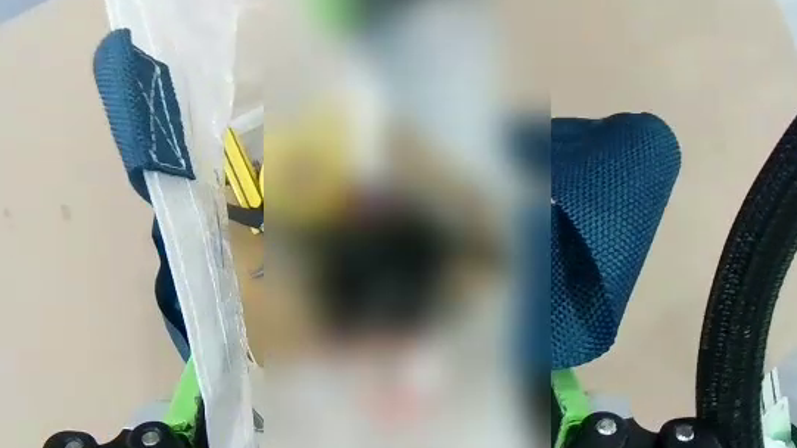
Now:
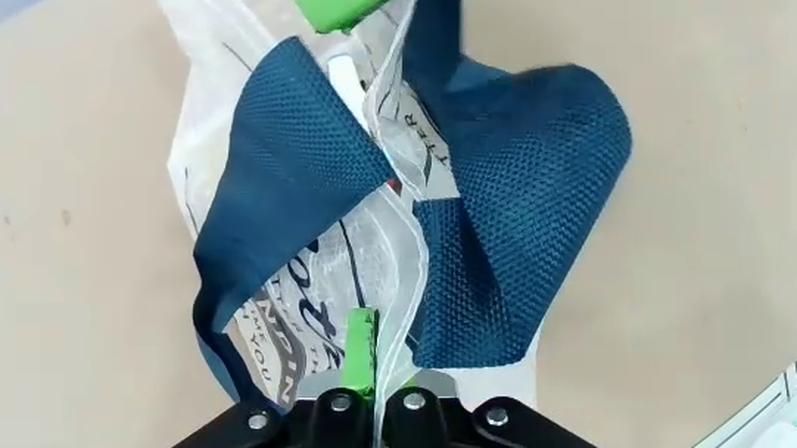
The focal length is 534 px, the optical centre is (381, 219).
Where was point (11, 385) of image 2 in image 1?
[1, 376]
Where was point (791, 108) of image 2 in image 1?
[768, 128]
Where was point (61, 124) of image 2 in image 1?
[61, 121]
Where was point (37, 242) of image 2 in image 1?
[33, 235]
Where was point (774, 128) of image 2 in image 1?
[750, 147]
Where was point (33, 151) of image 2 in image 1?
[32, 146]
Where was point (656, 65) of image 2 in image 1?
[636, 84]
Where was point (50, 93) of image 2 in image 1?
[51, 90]
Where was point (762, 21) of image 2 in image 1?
[741, 43]
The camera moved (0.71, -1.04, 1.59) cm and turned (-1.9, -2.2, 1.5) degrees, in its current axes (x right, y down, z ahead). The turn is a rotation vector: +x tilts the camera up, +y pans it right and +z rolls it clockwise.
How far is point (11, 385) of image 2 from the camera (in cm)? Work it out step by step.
In image 1: (1, 376)
Lens distortion: too large to triangulate
Depth by eye ~ 35.1 cm
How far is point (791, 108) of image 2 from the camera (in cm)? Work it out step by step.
In image 1: (768, 128)
Lens distortion: too large to triangulate
Depth by eye ~ 50.1 cm
